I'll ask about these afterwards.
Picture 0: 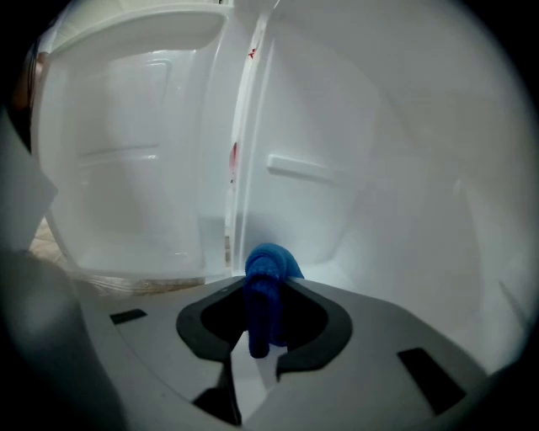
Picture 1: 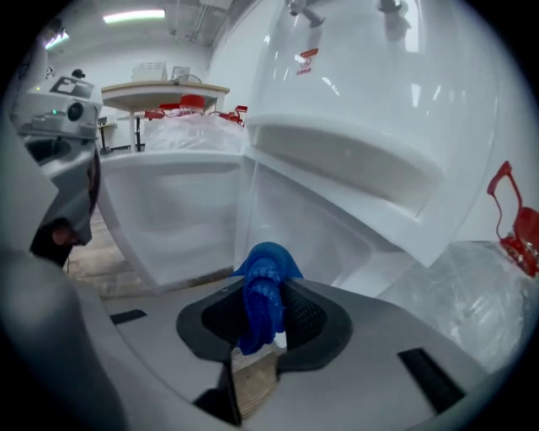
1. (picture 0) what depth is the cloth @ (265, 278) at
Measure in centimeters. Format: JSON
{"answer_cm": 8.0}
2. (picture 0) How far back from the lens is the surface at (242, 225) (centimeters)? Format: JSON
{"answer_cm": 12.8}
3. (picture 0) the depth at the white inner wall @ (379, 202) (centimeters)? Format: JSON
{"answer_cm": 12.1}
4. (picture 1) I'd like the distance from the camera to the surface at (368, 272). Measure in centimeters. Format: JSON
{"answer_cm": 10.9}
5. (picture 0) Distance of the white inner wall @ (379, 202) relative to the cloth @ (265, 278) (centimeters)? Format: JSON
{"answer_cm": 14.9}
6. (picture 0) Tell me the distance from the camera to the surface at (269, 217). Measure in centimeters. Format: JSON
{"answer_cm": 12.9}
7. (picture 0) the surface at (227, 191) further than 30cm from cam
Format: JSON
{"answer": false}
